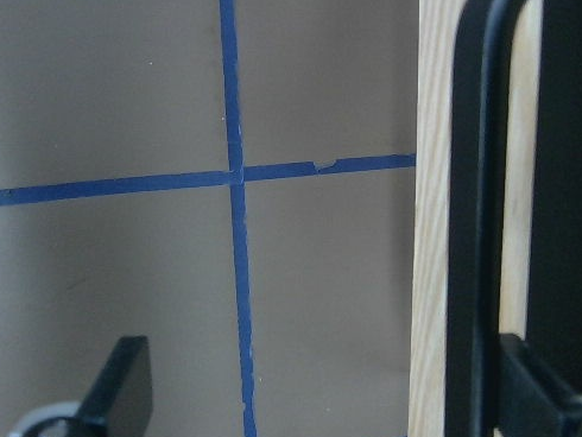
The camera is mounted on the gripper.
How far off is the surface at <212, 71> from whoever took this picture, in centimetres? Roughly is fine. Just the number.
34

Tell me the distance between the camera and the surface at <76, 8>. [centimetres] Roughly is fine. Just the number.
31

What's the camera-distance offset of the surface at <26, 310> beyond the surface at <493, 95>, in centimetres? Roughly is fine. Just the number.
23

What's the range from the camera to the surface at <99, 40>, in centimetres? Roughly is fine. Just the number.
32

distance from the surface at <58, 27> to the surface at <118, 121>, in centimetres? Roughly is fine. Just the number.
6

